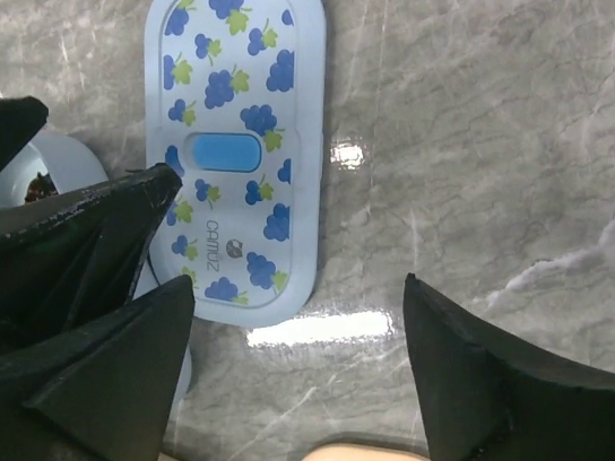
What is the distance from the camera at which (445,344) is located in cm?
10.3

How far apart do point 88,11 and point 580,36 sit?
0.845 ft

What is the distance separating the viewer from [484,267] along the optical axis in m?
0.204

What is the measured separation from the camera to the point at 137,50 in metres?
0.252

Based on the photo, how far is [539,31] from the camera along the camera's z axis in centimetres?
18.2

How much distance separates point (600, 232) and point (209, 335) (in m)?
0.209

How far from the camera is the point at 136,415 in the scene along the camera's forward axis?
0.104 metres

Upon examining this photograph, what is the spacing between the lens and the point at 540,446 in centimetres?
6.0

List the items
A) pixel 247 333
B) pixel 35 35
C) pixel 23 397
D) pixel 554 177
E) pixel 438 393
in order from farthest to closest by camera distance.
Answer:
pixel 35 35, pixel 247 333, pixel 554 177, pixel 438 393, pixel 23 397

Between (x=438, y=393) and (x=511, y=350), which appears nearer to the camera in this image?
(x=511, y=350)

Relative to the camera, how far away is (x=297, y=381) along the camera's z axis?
0.250m

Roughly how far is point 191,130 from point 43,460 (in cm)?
19.0

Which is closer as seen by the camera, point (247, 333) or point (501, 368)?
point (501, 368)

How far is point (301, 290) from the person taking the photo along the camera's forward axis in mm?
229

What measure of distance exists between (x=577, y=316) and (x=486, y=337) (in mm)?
132

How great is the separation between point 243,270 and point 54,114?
164 mm

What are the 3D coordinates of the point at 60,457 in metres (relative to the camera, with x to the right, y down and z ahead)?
(-0.041, 0.038, 0.074)

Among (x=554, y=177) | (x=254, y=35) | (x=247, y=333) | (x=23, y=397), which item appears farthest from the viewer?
(x=247, y=333)

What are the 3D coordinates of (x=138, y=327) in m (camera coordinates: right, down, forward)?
(-0.040, 0.023, 0.105)

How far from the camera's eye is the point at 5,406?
6.1cm

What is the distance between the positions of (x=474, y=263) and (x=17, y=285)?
7.07 inches

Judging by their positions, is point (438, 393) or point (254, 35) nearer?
point (438, 393)

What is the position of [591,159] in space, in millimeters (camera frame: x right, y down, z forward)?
(118, -29, 182)
